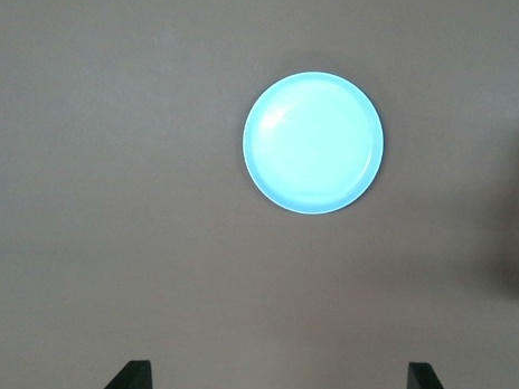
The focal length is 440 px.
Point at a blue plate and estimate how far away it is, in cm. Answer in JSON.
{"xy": [314, 131], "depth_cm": 58.0}
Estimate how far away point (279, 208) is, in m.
0.61
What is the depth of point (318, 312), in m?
0.63
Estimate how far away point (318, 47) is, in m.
0.57
